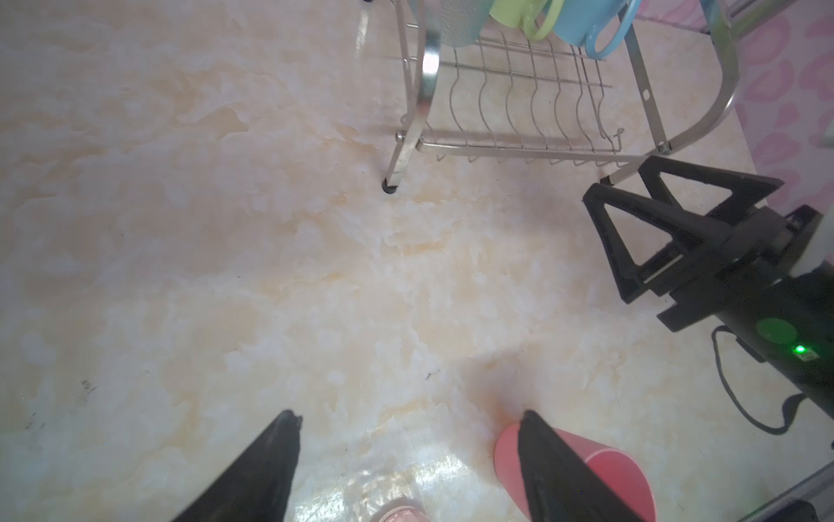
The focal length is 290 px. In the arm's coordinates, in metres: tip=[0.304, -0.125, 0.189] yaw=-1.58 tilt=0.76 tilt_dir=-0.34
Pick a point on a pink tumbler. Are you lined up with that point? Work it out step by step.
Pink tumbler: at (609, 463)
Spot straight below the gripper: (344, 372)
Gap right in the image ~ 0.195 m
Gap up in the image ~ -0.062 m
Image right, in the arm's axes = (cos(yaw), sin(yaw)) = (cos(-1.58), sin(-1.58)) = (-0.009, -1.000)
Image up, in the arm's axes = (-sin(yaw), cos(yaw)) = (1.000, -0.009)
Move = gap right * image right + gap up * image up = 0.195 * (-0.009, -1.000) + (-0.062) * (1.000, -0.009) = (-0.064, -0.194) m
Target = tip + move = (0.304, -0.125) + (-0.064, -0.194) = (0.240, -0.319) m
Distance to move = sqrt((-0.064)**2 + (-0.194)**2) = 0.204 m
Lined up (within 0.02 m)? 0.204 >= 0.02, so no
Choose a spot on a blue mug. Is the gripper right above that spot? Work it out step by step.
Blue mug: at (583, 18)
Spot straight below the gripper: (344, 372)
Gap right in the image ~ 0.240 m
Gap up in the image ~ 0.349 m
Image right, in the arm's axes = (cos(yaw), sin(yaw)) = (cos(-1.58), sin(-1.58)) = (-0.009, -1.000)
Image up, in the arm's axes = (-sin(yaw), cos(yaw)) = (1.000, -0.009)
Move = gap right * image right + gap up * image up = 0.240 * (-0.009, -1.000) + 0.349 * (1.000, -0.009) = (0.347, -0.243) m
Target = tip + move = (0.304, -0.125) + (0.347, -0.243) = (0.651, -0.368) m
Distance to move = sqrt(0.347**2 + (-0.243)**2) = 0.424 m
Lined up (within 0.02 m)? 0.424 >= 0.02, so no
